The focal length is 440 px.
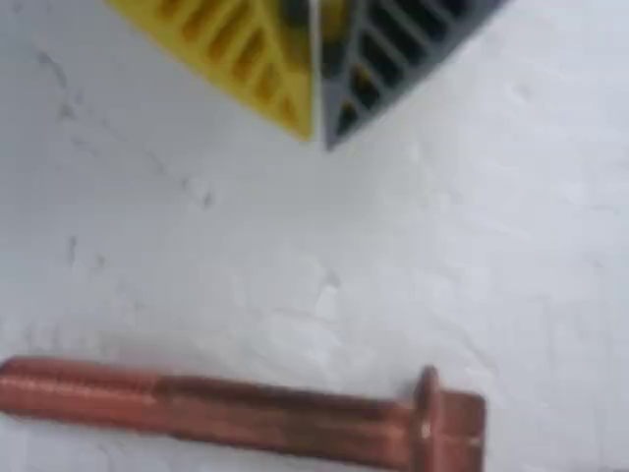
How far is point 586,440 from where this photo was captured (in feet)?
0.439

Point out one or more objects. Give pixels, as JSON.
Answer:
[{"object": "copper flanged bolt", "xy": [245, 413]}]

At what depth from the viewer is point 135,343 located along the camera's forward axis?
5.73 inches

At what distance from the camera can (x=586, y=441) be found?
134 mm
